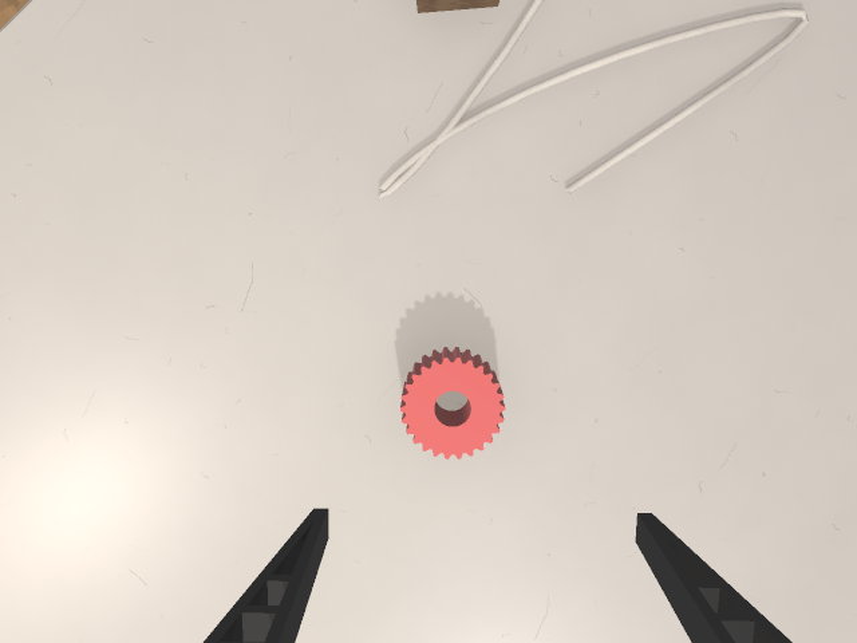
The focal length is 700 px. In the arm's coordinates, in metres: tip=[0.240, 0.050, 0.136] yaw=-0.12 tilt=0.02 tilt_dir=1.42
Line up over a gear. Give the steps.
Gear: at (462, 421)
Where the gripper would land: (463, 390)
Error right in the picture: about 0.000 m
Error up in the picture: about -0.014 m
Picture right, in the arm's axes = (cos(yaw), sin(yaw)) = (cos(-0.12), sin(-0.12)) = (0.993, -0.120)
Picture up, in the arm's axes = (-sin(yaw), cos(yaw)) = (0.120, 0.993)
Move = error right * picture right + error up * picture up = 0.000 * (0.993, -0.120) + (-0.014) * (0.120, 0.993) = (-0.002, -0.014) m
Target = tip + move = (0.240, 0.050) + (-0.002, -0.014) = (0.238, 0.036) m
Distance to move = sqrt((-0.002)^2 + (-0.014)^2) = 0.014 m
Lined up before the move (within 0.02 m)? 0.014 < 0.02, so yes
